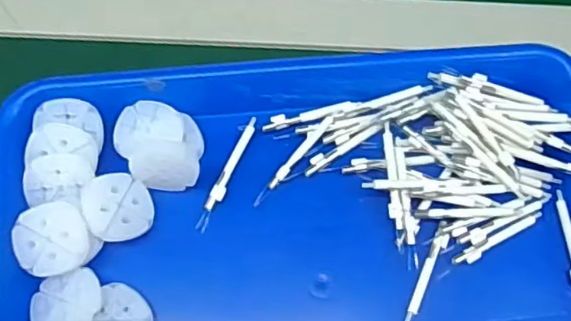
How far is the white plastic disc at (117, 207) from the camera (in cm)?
30.4
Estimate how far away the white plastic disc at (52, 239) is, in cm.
29.1
